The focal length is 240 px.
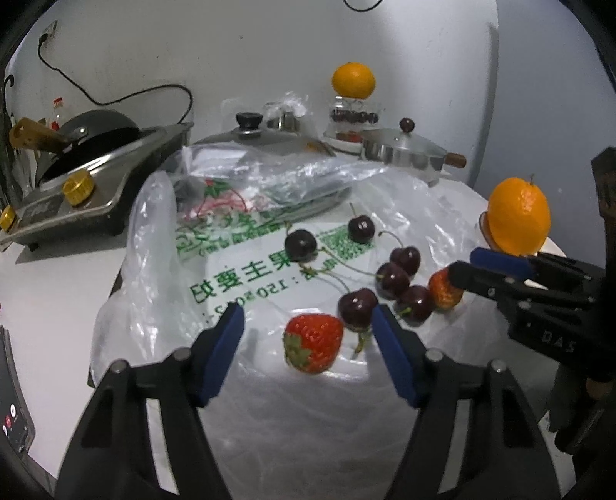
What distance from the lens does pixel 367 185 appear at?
226 millimetres

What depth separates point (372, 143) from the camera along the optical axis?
34.7 cm

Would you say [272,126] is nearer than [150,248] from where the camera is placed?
No

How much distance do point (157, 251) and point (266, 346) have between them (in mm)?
91

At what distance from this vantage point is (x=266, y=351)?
13.8 cm

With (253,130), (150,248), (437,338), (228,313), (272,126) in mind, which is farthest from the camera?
(272,126)

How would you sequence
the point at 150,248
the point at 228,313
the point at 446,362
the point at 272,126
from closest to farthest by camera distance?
the point at 446,362, the point at 228,313, the point at 150,248, the point at 272,126

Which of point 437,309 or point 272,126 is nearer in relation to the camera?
point 437,309

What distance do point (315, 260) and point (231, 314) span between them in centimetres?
11.7

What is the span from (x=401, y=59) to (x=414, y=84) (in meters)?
0.088

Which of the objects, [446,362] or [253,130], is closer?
[446,362]

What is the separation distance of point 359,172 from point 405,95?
0.558m

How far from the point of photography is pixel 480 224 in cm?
21.0

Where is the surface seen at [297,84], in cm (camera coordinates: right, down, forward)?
(-2.3, -42.3, 49.9)

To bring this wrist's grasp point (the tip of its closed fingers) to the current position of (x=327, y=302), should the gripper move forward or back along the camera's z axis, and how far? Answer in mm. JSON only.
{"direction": "forward", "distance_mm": 42}

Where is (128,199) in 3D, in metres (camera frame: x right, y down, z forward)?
(-0.214, -0.060, 0.220)

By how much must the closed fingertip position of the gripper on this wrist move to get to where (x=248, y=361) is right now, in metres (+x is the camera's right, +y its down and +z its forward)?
(-0.036, 0.034, 0.000)

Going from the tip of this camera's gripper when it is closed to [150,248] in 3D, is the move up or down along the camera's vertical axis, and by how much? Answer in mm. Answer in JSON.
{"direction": "up", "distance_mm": 35}

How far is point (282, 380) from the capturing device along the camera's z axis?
0.123 m

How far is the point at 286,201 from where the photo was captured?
231 mm

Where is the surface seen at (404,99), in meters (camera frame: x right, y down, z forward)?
(0.288, -0.445, 0.553)

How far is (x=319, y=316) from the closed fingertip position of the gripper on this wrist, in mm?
8

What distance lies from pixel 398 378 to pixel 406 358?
10mm

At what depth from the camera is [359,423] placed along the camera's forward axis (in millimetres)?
102

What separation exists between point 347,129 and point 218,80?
1.150ft

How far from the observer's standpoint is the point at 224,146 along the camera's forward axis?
21.8cm

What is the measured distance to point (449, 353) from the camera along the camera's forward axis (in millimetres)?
134
